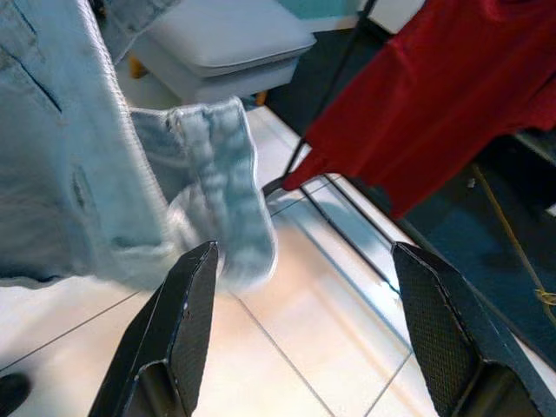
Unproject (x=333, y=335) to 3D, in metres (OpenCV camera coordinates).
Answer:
(0.139, 0.329, 0.879)

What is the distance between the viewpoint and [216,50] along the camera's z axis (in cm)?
91.0

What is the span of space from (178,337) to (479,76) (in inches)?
23.71

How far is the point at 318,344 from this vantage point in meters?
0.855

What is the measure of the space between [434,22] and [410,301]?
1.694 feet

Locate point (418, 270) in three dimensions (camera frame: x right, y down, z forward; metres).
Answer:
(0.038, 0.018, 0.095)

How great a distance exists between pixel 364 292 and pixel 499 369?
3.175 ft

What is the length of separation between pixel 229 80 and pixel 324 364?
0.801 meters

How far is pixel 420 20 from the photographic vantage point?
0.497 meters

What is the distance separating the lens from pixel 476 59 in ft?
1.682

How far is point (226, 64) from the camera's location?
0.932 meters

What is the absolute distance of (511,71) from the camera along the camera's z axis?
50.8cm

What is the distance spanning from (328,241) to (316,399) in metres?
0.437

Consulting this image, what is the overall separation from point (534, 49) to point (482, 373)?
569 mm

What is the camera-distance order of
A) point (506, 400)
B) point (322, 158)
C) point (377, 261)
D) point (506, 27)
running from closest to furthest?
point (506, 400) → point (506, 27) → point (322, 158) → point (377, 261)

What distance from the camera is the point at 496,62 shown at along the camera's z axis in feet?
1.663

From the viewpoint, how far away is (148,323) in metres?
0.075

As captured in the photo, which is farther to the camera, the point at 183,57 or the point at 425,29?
the point at 183,57

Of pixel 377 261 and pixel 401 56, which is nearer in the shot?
pixel 401 56

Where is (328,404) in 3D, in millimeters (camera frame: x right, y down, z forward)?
(114, 446, 781)

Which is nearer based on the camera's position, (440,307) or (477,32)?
(440,307)

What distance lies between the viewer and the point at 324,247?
104.5 cm

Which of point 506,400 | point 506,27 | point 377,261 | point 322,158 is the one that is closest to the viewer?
point 506,400
